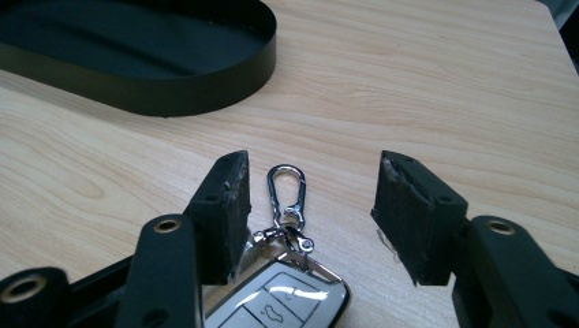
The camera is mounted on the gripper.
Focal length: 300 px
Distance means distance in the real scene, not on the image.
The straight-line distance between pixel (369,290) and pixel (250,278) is 5.4 centimetres.
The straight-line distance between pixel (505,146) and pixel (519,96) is 7.1 centimetres.
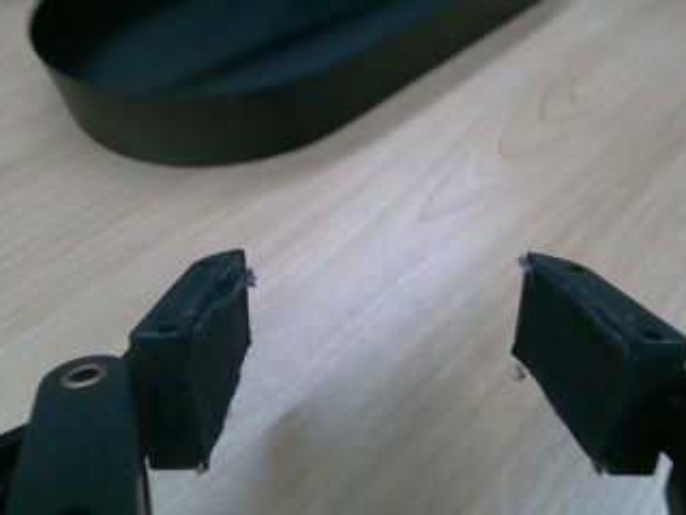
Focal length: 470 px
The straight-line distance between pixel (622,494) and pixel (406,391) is 5.3 centimetres.
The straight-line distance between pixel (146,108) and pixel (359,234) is 8.3 centimetres.
